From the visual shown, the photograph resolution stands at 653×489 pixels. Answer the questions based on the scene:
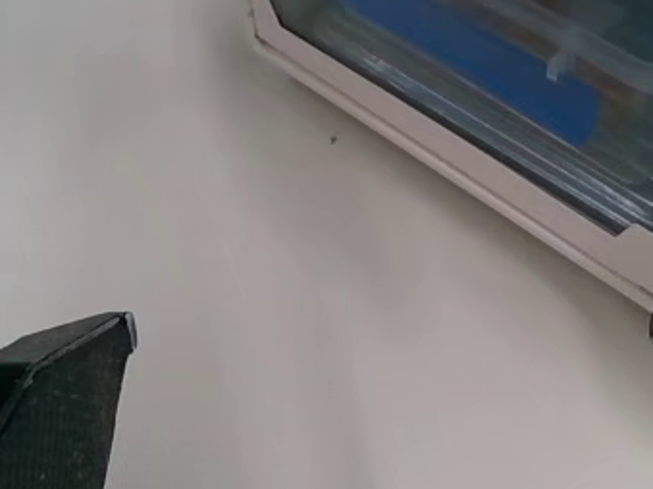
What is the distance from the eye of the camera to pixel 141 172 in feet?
1.337

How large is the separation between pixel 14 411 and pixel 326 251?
285mm

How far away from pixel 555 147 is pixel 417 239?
3.28 inches

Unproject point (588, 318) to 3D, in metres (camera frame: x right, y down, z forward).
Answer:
(0.109, 0.031, 0.311)

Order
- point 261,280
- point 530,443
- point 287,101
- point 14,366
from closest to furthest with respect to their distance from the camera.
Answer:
point 14,366 < point 530,443 < point 261,280 < point 287,101

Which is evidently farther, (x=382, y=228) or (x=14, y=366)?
(x=382, y=228)

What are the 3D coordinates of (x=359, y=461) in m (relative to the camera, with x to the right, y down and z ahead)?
(0.012, 0.082, 0.286)

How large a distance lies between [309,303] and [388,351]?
0.044m

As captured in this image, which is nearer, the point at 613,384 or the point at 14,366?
the point at 14,366

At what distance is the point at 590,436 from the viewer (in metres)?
0.278

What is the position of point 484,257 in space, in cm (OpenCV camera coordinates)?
(7.1, 0.5, 34.0)

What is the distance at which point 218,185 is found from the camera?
0.393 metres

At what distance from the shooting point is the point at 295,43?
15.12 inches

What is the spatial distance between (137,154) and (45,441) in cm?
35.5

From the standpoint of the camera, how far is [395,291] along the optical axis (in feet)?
1.098

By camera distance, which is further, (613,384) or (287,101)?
(287,101)

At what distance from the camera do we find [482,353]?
1.008ft

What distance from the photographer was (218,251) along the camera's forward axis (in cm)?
36.4

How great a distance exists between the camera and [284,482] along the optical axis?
28.4 cm

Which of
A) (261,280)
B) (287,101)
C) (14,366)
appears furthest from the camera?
(287,101)

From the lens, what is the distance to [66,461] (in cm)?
8.2

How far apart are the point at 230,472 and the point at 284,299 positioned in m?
0.082

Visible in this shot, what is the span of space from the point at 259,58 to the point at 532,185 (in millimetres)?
219
